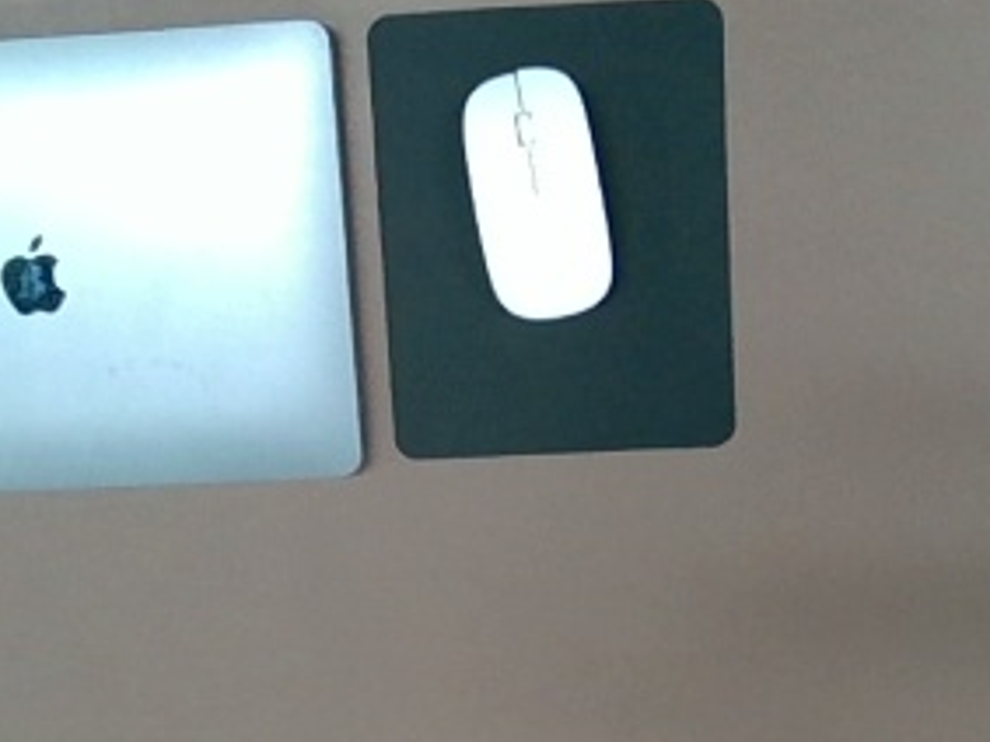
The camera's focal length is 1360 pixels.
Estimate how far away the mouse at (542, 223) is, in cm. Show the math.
True span ≈ 11.2 cm
Edges: (513, 73), (561, 316)
Span in the image = √((561 - 513)² + (316 - 73)²) = 248 px
Distance = focal length · true span / span in the image = 1360 · 11.2 / 248 = 61.4 cm
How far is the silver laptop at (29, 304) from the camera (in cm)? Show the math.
True span ≈ 20.9 cm
Edges: (12, 43), (41, 486)
Span in the image = √((41 - 12)² + (486 - 43)²) = 444 px
Distance = focal length · true span / span in the image = 1360 · 20.9 / 444 = 64.0 cm
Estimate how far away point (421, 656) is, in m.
0.674
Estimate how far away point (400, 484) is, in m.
0.660
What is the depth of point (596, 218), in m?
0.618
